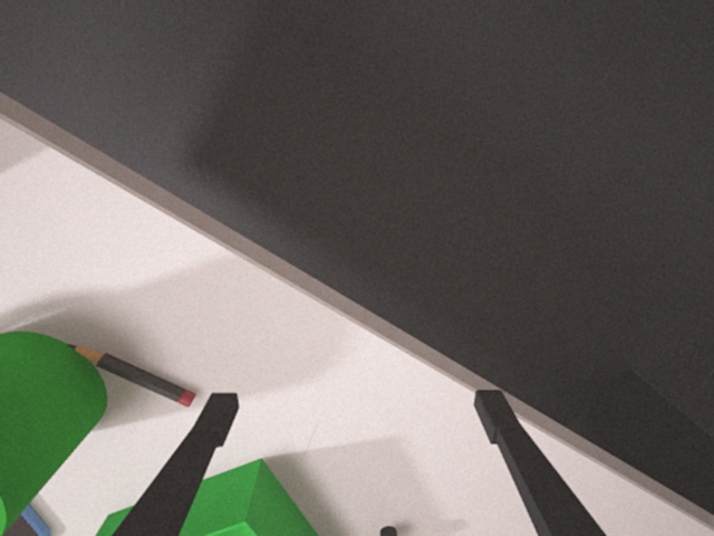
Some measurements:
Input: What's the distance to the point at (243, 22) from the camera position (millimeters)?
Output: About 777mm.
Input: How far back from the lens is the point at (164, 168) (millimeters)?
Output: About 879mm.
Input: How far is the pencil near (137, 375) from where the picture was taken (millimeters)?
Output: About 245mm.
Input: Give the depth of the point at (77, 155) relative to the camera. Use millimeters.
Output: About 206mm.
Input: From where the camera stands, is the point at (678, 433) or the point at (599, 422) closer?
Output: The point at (678, 433).
